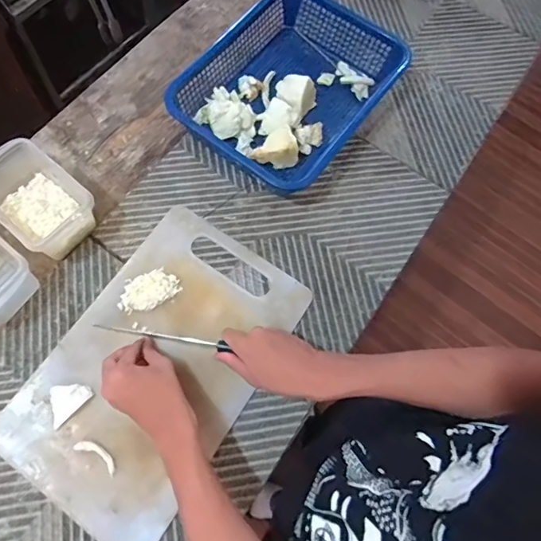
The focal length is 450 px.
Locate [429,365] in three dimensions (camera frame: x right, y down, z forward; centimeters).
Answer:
(15.8, 9.3, 47.9)

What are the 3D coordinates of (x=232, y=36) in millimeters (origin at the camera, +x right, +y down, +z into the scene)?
(-61, -377, 693)

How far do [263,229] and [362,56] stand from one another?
0.352m

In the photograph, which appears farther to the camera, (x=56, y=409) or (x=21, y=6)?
(x=21, y=6)

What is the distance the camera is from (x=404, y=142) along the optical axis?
755mm

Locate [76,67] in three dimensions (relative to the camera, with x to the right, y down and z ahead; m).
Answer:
(-0.680, -0.711, 1.477)

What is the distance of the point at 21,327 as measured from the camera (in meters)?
0.603

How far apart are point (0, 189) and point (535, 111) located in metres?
2.238

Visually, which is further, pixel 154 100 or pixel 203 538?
pixel 154 100

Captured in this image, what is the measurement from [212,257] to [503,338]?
4.785ft

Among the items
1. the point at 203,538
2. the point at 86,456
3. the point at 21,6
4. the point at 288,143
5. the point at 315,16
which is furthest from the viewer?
the point at 21,6

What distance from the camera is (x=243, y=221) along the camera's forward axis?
682 millimetres

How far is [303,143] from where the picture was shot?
720 millimetres

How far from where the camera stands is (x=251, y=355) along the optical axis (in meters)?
0.556

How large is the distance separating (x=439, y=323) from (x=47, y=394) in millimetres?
1418

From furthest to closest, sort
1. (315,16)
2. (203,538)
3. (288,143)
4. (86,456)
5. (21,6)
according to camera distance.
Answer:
1. (21,6)
2. (315,16)
3. (288,143)
4. (86,456)
5. (203,538)

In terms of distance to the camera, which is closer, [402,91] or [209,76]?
[209,76]

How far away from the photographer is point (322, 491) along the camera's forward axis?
0.470m

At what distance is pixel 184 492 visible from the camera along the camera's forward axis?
1.532 feet

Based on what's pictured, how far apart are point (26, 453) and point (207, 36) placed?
71.2 cm

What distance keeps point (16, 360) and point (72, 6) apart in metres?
1.179

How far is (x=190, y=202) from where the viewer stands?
67.4 cm

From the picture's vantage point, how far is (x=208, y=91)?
710 millimetres
